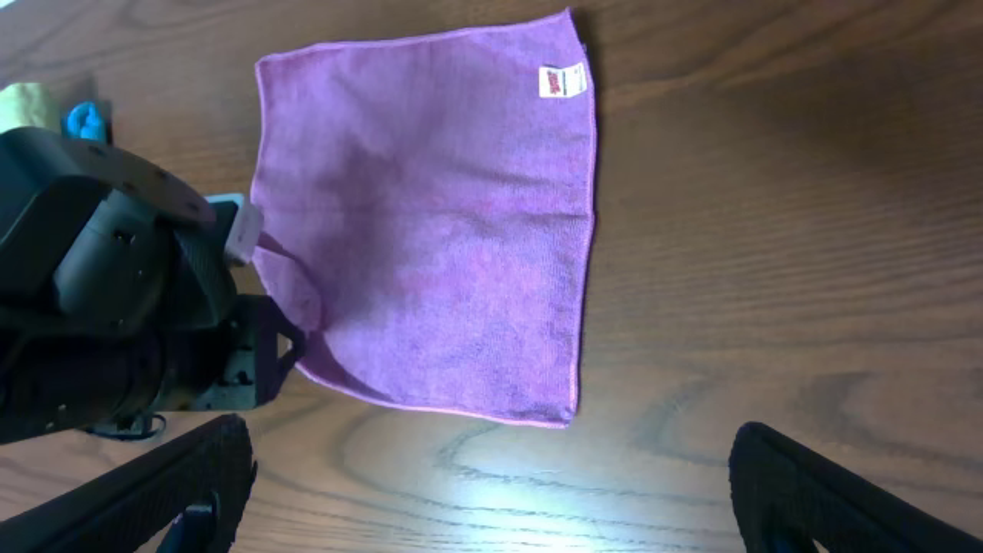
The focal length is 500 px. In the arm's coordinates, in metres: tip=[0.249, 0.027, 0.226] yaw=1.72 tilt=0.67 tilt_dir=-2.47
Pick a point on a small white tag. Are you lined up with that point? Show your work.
Small white tag: at (561, 82)
Where the gripper would land, going straight down: (627, 377)
Gap right in the image ≈ -0.038 m
Gap up in the image ≈ 0.204 m
Image right, in the arm's axes = (cos(yaw), sin(yaw)) = (cos(1.72), sin(1.72)) = (-0.149, 0.989)
Image up, in the arm's axes = (-sin(yaw), cos(yaw)) = (-0.989, -0.149)
Move = gap right · image right + gap up · image up = -0.038 · (-0.149, 0.989) + 0.204 · (-0.989, -0.149) = (-0.196, -0.068) m
Target = tip + move = (0.249, 0.027) + (-0.196, -0.068) = (0.053, -0.041) m
Distance to move = √((-0.196)² + (-0.068)²) = 0.207 m
Lined up (within 0.02 m)? 0.207 ≥ 0.02, so no
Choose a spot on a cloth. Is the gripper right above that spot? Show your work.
Cloth: at (424, 177)
Where the gripper would land, going straight down: (627, 377)
Gap right in the image ≈ -0.147 m
Gap up in the image ≈ 0.147 m
Image right, in the arm's axes = (cos(yaw), sin(yaw)) = (cos(1.72), sin(1.72)) = (-0.149, 0.989)
Image up, in the arm's axes = (-sin(yaw), cos(yaw)) = (-0.989, -0.149)
Move = gap right · image right + gap up · image up = -0.147 · (-0.149, 0.989) + 0.147 · (-0.989, -0.149) = (-0.123, -0.167) m
Target = tip + move = (0.249, 0.027) + (-0.123, -0.167) = (0.126, -0.140) m
Distance to move = √((-0.123)² + (-0.167)²) = 0.207 m
Lined up (within 0.02 m)? 0.207 ≥ 0.02, so no
